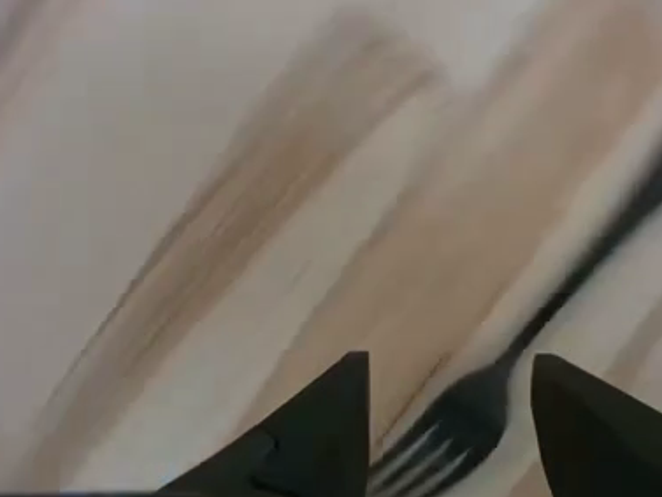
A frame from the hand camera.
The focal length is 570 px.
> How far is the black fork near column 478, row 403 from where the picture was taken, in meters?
roughly 0.16 meters
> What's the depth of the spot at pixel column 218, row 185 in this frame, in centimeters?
roughly 15 centimeters
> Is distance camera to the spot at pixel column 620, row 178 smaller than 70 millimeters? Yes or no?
no
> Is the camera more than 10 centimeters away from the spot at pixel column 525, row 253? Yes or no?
yes
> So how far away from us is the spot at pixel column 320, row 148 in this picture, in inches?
roughly 6 inches
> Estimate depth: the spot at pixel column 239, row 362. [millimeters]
roughly 155 millimeters
